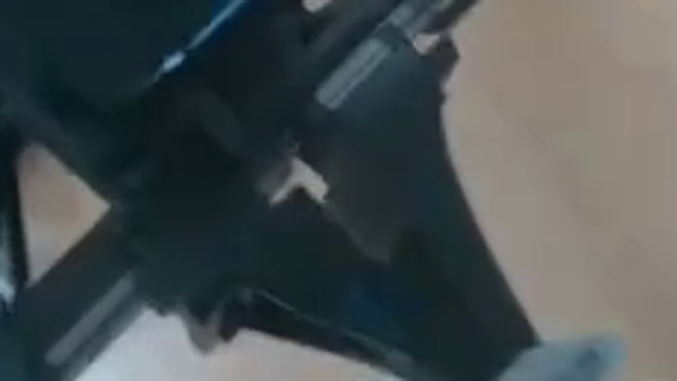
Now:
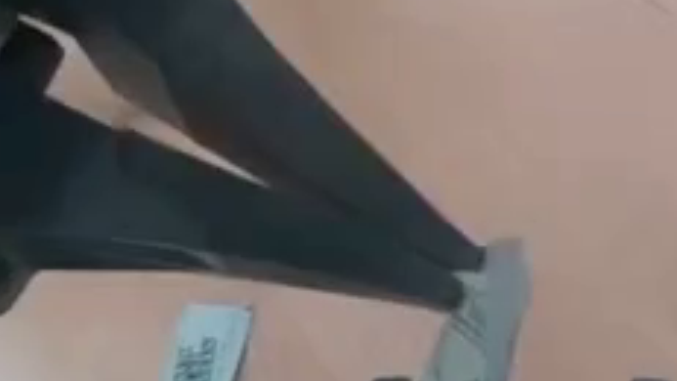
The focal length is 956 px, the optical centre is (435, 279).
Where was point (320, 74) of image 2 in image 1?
[554, 111]
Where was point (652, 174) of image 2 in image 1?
out of view
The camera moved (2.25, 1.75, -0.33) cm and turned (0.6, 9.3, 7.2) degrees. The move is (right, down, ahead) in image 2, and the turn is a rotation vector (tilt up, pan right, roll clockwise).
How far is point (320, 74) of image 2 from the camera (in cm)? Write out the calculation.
Match in image 1: (554, 111)
Lens distortion: small
With the camera's turn undone = (554, 111) rotated by (-0.6, -9.3, -7.2) degrees = (377, 118)
Shift in x = 377 − 320 = 57 px
Pixels from centre = 377 − 435 = -58 px
Depth = (focal length × move right − pixels from centre × move ahead) ÷ shift = (956 × 2.25 − (-58) × (-0.33)) ÷ 57 = (2151 − 19.14) ÷ 57 = 2131.86 ÷ 57 = 37.4 cm
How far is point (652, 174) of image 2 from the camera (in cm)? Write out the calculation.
Match in image 1: out of view, so can't triangulate
Estimated depth ≈ 29.1 cm
